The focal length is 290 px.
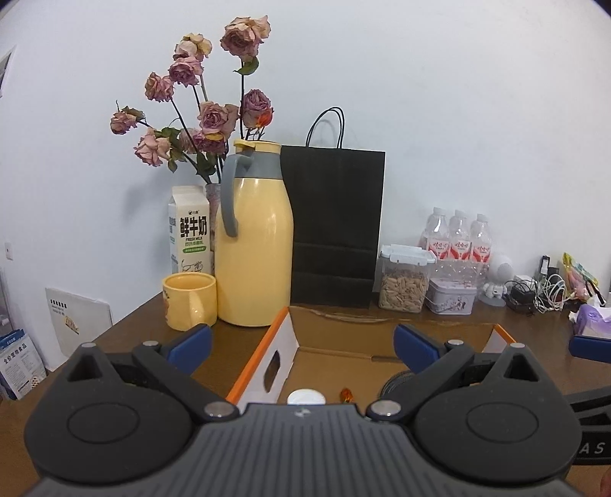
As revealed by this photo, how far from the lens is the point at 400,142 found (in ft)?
2.071

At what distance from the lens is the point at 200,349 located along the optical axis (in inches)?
4.81

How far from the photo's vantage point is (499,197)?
2.066 ft

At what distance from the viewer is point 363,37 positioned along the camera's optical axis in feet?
1.875

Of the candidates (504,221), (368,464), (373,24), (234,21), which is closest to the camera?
(368,464)

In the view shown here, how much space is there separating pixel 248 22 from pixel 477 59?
2.102 ft

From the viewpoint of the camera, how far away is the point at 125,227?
2.451 feet

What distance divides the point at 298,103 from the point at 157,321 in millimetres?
582

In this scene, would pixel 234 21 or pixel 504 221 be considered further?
pixel 504 221

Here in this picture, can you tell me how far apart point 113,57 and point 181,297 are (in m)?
0.883

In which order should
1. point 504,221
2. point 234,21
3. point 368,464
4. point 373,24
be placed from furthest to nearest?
point 504,221, point 373,24, point 234,21, point 368,464

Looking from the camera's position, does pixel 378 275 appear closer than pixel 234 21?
No

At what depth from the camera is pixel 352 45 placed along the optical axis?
0.582 meters

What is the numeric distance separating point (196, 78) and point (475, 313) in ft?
2.547

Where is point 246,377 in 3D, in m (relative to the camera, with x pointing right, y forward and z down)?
(-0.052, 0.237, 0.110)

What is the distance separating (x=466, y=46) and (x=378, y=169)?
20.30 inches

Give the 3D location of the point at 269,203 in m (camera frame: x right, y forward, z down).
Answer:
(-0.055, 0.456, -0.084)

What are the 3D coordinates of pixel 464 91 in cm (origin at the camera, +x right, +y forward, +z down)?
(42.7, 57.6, -43.4)

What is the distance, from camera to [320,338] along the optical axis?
1.343 ft

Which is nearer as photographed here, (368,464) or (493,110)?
(368,464)

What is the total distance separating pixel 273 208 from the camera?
0.461 metres

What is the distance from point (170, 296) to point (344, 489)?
45.2cm

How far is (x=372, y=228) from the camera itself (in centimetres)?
56.9
